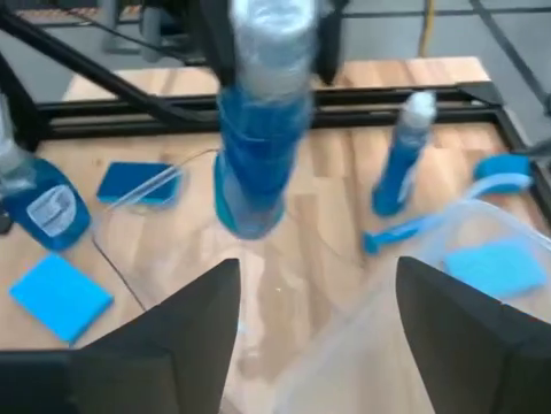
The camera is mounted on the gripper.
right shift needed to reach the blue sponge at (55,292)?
No.
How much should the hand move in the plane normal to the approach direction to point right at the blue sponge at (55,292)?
Left: 0.273 m and down: 0.180 m.
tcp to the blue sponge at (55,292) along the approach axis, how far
0.265 m.
